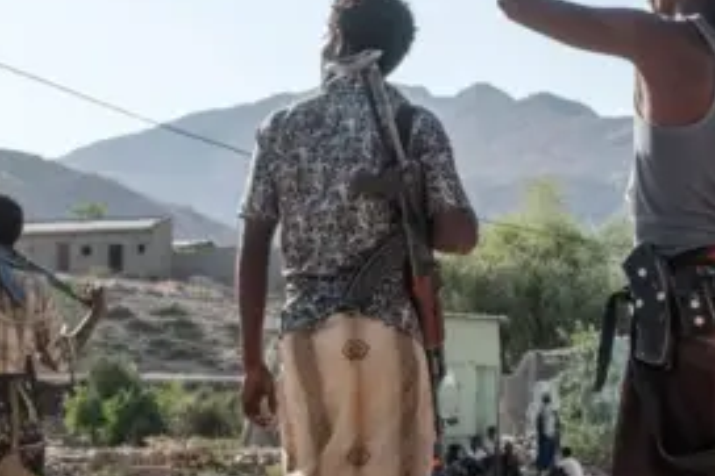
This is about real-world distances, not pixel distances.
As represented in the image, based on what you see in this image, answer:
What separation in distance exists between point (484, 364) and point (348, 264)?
86.2 ft

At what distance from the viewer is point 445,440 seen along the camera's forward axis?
99.3ft

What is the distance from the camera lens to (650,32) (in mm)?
3891

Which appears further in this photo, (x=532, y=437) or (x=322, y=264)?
(x=532, y=437)

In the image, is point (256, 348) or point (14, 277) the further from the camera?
point (14, 277)

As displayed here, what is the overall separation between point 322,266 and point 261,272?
292 mm

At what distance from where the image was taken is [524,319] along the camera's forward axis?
59061 mm

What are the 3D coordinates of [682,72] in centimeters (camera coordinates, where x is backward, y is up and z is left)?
(-393, 35, -68)

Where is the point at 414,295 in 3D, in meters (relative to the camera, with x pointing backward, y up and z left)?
(-4.46, -0.14, -0.13)

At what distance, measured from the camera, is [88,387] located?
45386 mm

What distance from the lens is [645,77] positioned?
3967mm

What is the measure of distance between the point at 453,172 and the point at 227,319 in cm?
7143

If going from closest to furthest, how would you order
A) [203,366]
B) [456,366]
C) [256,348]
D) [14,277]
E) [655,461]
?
[655,461]
[256,348]
[14,277]
[456,366]
[203,366]

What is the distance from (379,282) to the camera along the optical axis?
442 cm

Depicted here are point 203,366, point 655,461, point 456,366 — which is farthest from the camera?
point 203,366

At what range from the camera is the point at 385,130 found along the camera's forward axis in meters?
4.50

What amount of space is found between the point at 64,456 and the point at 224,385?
21.2 meters

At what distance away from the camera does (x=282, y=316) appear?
459 cm

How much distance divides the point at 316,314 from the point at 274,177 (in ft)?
1.20

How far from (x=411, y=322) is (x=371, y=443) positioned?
31cm

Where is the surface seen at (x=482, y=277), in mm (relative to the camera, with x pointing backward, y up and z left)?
(-59026, -1224, -3891)

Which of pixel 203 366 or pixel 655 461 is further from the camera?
pixel 203 366

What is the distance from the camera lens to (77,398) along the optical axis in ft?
143
